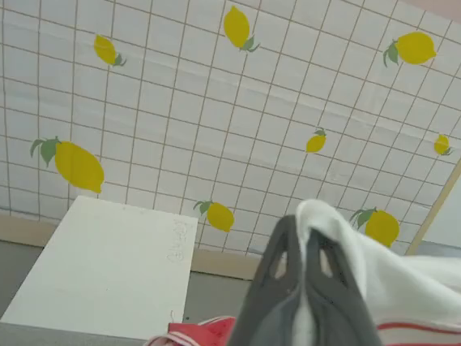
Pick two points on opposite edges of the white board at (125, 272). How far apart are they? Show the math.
Real size ≈ 22.5 cm
Opposite edges: (37, 258), (188, 282)
Apparent size = √((188 - 37)² + (282 - 258)²) = 153 px
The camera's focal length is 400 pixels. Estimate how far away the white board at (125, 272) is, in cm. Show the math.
Depth = focal length · real size / apparent size = 400 · 22.5 / 153 = 58.8 cm
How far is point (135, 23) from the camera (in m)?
0.58
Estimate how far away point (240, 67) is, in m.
0.63
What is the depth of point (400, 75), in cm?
66.7
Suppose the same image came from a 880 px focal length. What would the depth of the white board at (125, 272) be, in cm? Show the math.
Depth = focal length · real size / apparent size = 880 · 22.5 / 153 = 129.4 cm
